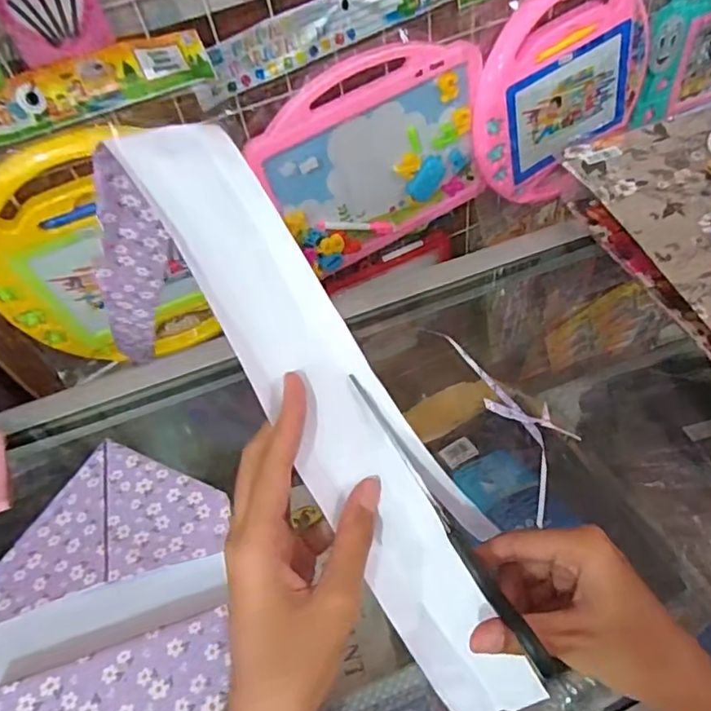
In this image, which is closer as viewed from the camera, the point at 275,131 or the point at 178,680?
the point at 178,680

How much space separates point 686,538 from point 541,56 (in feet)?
1.905

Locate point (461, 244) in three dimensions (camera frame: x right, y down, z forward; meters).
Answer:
(0.174, -0.175, 0.925)

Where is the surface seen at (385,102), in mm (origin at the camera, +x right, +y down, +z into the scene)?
(39, -281, 676)

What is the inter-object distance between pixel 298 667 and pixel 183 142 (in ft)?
0.789

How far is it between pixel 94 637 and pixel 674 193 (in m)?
0.534

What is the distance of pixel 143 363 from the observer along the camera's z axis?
532mm

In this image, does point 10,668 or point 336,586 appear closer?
point 336,586

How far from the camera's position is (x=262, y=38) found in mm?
592

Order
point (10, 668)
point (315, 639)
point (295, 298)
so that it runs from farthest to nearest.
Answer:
point (10, 668) → point (295, 298) → point (315, 639)

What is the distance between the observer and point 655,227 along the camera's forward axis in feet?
1.466

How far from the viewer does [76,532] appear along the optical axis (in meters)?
0.407

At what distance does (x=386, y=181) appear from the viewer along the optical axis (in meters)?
0.757

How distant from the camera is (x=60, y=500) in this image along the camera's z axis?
0.423 m

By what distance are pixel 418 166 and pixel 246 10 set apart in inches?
10.08

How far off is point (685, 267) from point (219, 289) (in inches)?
13.50

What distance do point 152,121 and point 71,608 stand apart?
436 mm

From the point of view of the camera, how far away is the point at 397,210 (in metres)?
0.780

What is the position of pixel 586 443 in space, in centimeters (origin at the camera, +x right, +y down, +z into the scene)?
(23.2, 8.8, 54.5)

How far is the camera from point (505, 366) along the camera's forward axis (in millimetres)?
1071

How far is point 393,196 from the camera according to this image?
30.25 inches

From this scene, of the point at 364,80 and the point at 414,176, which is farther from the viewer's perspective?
the point at 414,176

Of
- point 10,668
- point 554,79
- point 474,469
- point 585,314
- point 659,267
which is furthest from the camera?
point 585,314
